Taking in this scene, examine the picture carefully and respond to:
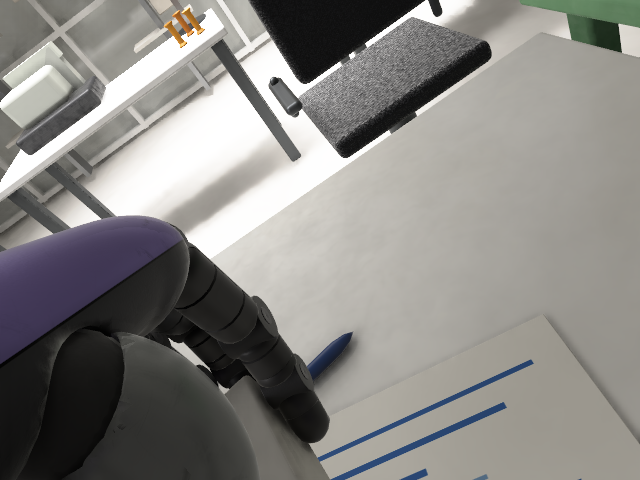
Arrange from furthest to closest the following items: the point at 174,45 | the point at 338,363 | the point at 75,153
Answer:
the point at 75,153
the point at 174,45
the point at 338,363

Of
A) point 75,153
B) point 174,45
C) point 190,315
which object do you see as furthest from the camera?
point 75,153

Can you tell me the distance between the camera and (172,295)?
180 millimetres

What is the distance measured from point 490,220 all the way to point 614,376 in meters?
0.20

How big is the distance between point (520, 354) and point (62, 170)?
2.80 metres

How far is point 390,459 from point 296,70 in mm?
908

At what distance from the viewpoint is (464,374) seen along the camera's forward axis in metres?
0.41

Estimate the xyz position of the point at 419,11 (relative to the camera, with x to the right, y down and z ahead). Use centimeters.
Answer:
(62.2, -142.9, 292.5)

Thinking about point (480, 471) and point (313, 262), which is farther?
point (313, 262)

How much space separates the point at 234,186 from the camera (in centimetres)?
261.9

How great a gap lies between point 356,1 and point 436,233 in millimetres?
722

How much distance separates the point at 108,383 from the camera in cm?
11.5

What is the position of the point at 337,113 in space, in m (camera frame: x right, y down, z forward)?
(0.051, -0.365, 1.351)

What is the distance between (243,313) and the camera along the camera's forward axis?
0.25 meters

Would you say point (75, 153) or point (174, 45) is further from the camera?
point (75, 153)

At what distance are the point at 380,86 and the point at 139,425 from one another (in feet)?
4.33

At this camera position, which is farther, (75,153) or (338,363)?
(75,153)

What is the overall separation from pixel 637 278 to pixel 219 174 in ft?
8.63

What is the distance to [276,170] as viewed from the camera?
2489 mm

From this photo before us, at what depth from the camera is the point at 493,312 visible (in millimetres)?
434

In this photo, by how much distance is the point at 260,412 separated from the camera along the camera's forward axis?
0.27m

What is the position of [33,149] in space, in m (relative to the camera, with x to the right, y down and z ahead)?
(-1.366, -0.431, 2.230)

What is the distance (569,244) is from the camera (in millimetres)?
441
